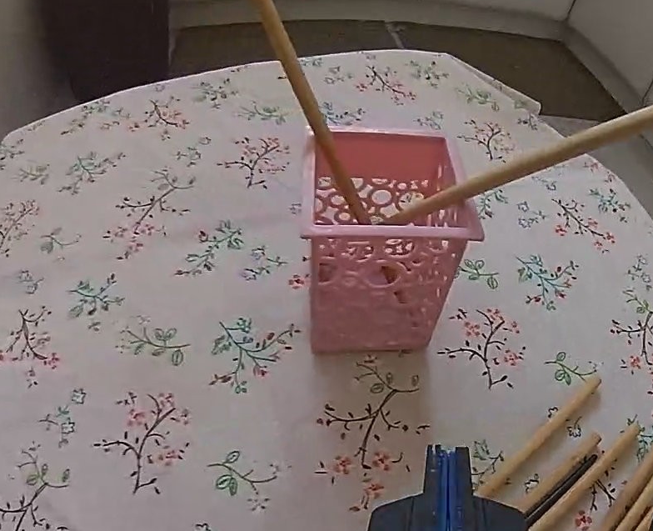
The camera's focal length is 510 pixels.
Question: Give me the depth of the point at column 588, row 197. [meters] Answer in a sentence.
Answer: The point at column 588, row 197 lies at roughly 0.390 m from the camera.

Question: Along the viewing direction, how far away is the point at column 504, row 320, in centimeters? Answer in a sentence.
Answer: From the viewpoint of this photo, the point at column 504, row 320 is 30.3 cm away.

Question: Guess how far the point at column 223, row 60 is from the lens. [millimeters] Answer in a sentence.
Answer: The distance from the camera to the point at column 223, row 60 is 993 mm.

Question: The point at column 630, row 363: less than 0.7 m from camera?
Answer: yes

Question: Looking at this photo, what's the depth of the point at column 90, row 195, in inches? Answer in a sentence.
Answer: The camera is separated from the point at column 90, row 195 by 14.2 in.

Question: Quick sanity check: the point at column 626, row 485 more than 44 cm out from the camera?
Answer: no

